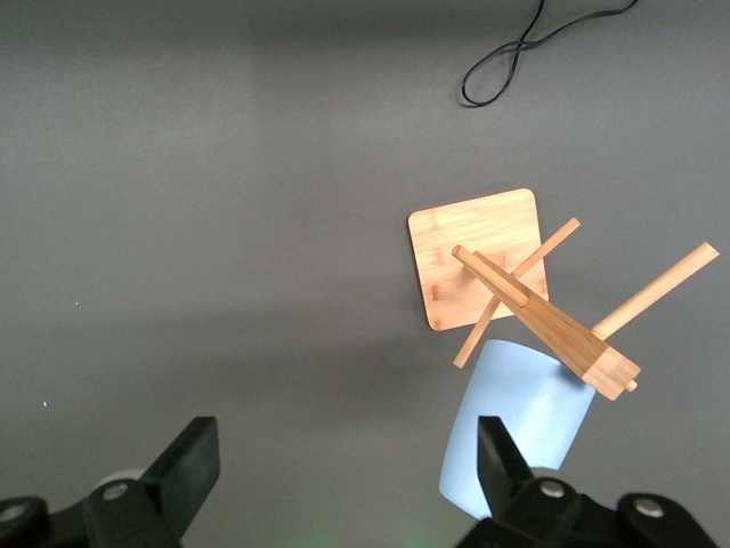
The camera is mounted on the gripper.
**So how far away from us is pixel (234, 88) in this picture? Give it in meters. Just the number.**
0.531

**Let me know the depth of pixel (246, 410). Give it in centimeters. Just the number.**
62.0

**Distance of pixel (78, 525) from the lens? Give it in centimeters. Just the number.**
10.0

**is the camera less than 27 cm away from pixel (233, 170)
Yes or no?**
No

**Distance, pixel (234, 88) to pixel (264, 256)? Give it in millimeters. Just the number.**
207

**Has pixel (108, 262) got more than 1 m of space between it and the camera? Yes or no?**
No

